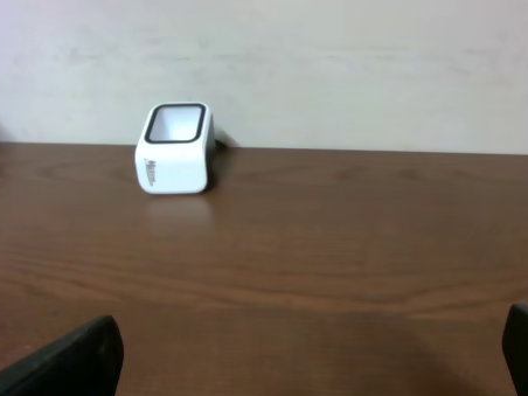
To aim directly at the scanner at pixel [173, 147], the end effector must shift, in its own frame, down.
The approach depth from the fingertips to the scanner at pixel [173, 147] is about 375 millimetres.
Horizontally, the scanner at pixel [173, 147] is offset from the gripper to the left.
